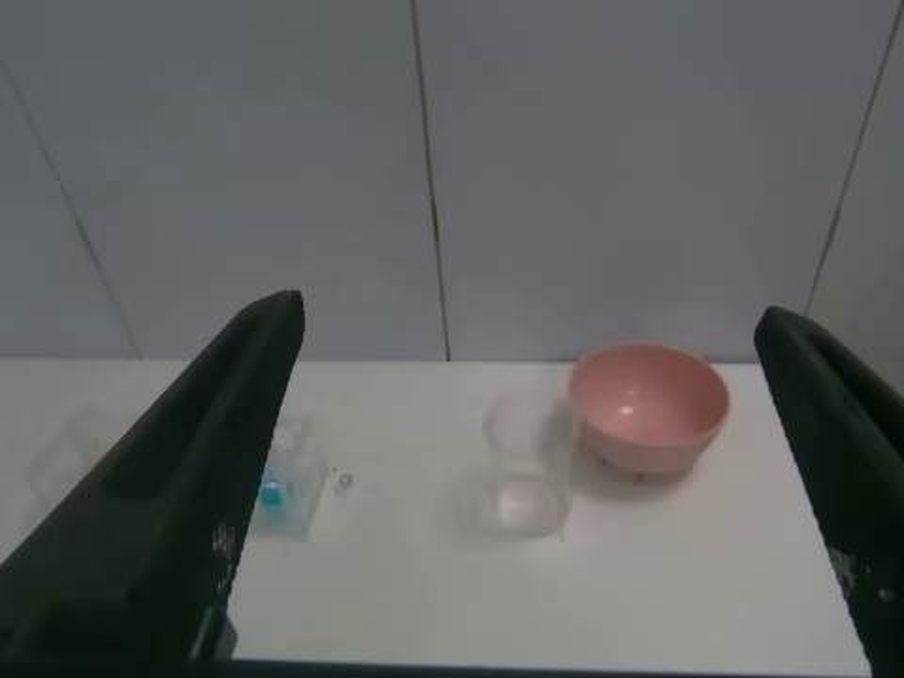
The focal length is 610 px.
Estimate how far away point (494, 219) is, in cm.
63.2
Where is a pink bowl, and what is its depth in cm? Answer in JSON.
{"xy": [646, 392], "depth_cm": 62.1}
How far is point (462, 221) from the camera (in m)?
0.636
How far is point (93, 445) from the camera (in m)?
0.655
